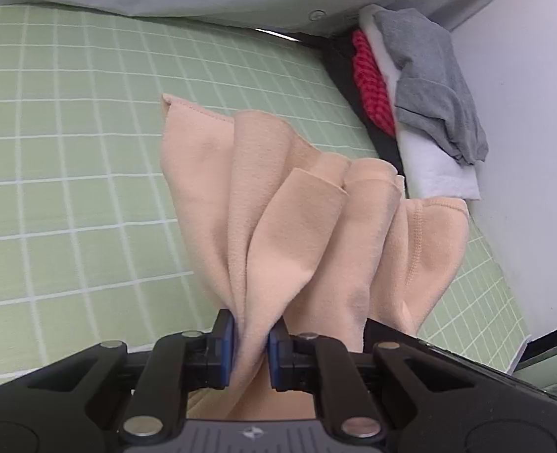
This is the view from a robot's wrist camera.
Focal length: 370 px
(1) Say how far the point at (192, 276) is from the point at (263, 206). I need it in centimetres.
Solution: About 16.7 cm apart.
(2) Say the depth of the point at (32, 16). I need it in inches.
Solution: 12.6 in, roughly.
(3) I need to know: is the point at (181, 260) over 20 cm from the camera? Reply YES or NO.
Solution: YES
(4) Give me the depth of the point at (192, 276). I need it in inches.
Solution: The camera is 11.1 in from the point at (192, 276).
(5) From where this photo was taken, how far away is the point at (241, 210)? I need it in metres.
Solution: Around 0.131 m.
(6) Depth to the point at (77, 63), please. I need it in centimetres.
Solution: The point at (77, 63) sits about 32.4 cm away.
